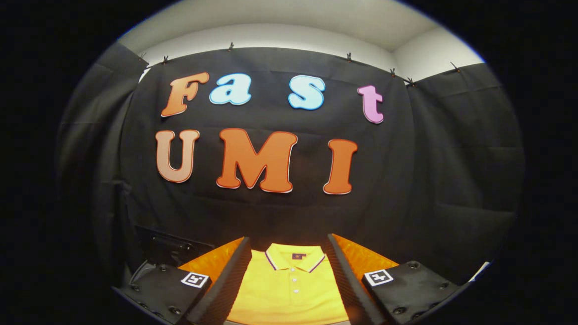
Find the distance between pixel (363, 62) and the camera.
Pixel (363, 62) sits about 88.5 centimeters away.
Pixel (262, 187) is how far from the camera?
Somewhere near 74.9 centimeters.
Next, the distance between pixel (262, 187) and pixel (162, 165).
61.9 centimeters
